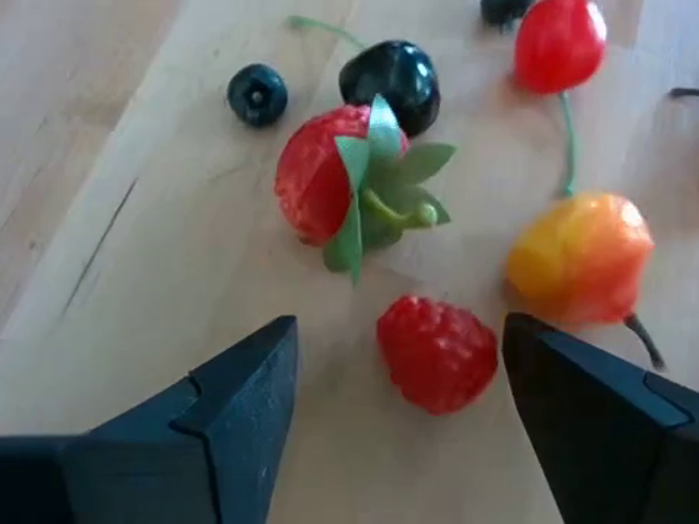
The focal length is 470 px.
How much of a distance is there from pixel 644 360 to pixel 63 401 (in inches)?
5.31

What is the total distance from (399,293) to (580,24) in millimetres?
83

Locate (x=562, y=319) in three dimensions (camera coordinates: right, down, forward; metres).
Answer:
(0.048, 0.013, 0.104)

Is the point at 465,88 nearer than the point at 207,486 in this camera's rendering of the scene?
No

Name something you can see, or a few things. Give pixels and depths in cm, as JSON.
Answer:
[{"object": "strawberry", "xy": [342, 173], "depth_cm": 9.5}, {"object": "orange-yellow fruit", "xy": [577, 259], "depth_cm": 9.5}, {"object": "red raspberry", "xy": [439, 354], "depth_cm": 9.8}]

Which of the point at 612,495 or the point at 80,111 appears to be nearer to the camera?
the point at 612,495

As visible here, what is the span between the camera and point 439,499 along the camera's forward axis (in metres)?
0.10

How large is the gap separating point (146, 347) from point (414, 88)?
86 millimetres

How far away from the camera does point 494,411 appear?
10.8cm

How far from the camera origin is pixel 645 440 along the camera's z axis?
60mm

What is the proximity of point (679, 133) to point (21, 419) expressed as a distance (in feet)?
0.60

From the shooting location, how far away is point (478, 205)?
123mm

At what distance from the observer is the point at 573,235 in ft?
0.32

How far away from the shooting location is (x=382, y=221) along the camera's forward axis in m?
0.10

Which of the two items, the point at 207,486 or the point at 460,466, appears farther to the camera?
the point at 460,466

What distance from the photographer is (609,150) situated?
0.427 ft

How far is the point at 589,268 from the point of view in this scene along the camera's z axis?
0.309 feet

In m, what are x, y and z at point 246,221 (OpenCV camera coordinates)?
(-0.025, -0.010, 0.119)
